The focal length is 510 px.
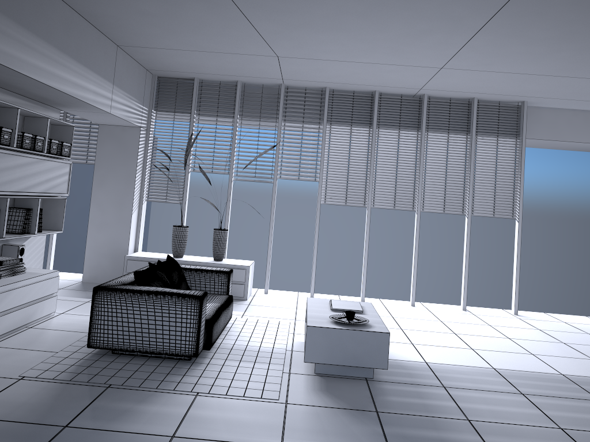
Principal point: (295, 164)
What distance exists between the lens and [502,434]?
125 inches

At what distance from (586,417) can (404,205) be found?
406 centimetres

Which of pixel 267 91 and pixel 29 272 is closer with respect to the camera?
pixel 29 272

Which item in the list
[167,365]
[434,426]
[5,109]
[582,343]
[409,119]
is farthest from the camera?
[409,119]

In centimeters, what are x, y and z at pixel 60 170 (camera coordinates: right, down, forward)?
(-259, 7, 561)

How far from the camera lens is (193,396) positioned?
339 cm

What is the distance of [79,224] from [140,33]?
11319 millimetres

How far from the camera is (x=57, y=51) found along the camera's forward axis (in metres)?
4.75

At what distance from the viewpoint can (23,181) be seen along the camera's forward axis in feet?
16.1

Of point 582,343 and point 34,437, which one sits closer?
point 34,437

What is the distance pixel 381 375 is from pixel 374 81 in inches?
158

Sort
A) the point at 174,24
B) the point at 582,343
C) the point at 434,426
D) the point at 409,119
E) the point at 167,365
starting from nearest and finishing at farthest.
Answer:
the point at 434,426, the point at 167,365, the point at 174,24, the point at 582,343, the point at 409,119

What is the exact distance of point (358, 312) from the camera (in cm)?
457

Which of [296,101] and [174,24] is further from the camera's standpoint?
[296,101]

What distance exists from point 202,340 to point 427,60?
3820 mm

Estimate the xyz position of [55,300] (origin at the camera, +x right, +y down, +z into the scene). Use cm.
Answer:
(-242, 138, 513)

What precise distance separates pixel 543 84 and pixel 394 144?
2117mm

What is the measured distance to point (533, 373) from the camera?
14.7 feet

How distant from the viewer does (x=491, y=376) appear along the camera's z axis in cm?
431

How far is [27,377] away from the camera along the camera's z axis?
3.49m

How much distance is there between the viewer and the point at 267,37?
5376mm

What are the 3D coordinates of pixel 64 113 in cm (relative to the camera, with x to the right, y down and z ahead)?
(-342, -76, 755)

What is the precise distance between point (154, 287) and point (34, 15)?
2.52 meters
